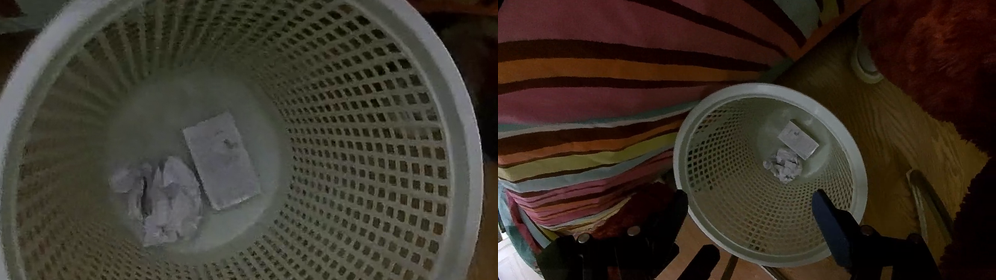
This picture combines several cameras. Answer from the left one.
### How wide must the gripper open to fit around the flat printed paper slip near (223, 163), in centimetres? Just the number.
4.8

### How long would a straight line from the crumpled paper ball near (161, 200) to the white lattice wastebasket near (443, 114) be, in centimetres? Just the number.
23.4

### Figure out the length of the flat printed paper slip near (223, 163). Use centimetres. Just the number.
8.1

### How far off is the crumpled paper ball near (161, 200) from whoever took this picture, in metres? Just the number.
0.380

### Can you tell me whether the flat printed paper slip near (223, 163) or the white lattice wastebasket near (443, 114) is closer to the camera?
white lattice wastebasket

